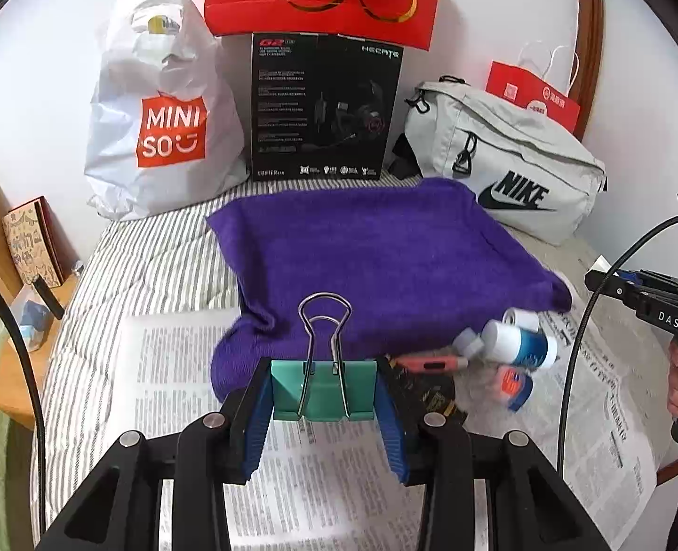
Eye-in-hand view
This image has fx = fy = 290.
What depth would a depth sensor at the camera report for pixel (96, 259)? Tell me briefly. Looks like 26.7 centimeters.
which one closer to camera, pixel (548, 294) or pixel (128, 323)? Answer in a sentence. That would be pixel (128, 323).
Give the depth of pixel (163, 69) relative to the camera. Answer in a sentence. Its depth is about 18.5 centimeters.
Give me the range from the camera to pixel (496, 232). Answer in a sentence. The camera is 34.7 centimeters from pixel (496, 232).
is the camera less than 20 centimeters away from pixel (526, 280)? Nope
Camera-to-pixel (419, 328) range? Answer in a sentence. Pixel (419, 328) sits about 21.3 centimeters away.
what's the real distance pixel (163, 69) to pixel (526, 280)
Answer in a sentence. I'd say 45.7 centimeters.
